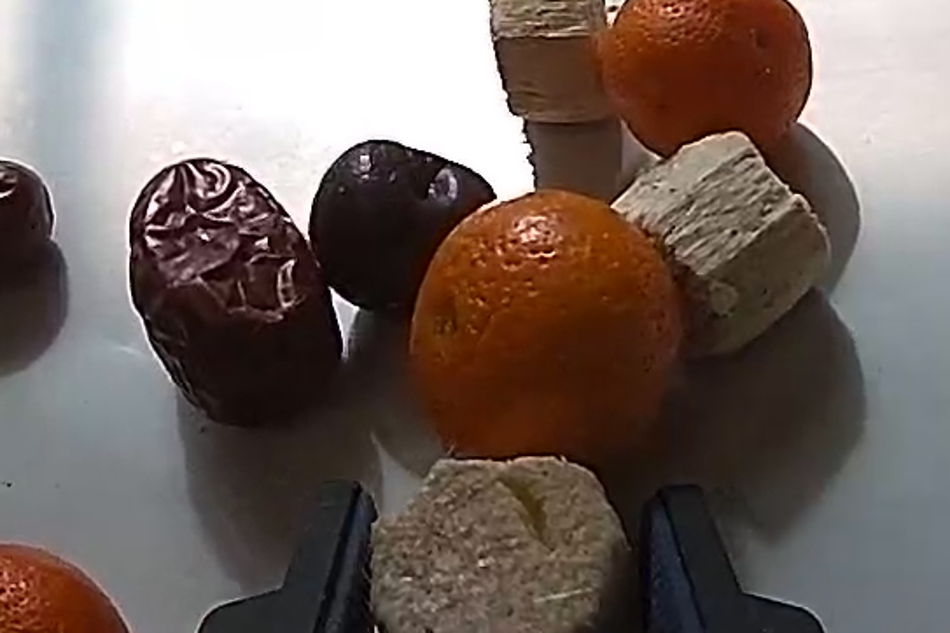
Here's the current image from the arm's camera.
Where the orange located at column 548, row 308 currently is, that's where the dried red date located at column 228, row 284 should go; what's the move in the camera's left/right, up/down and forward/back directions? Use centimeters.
4.0 cm right, 0.2 cm down and 1.9 cm back
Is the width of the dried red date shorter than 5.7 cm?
yes
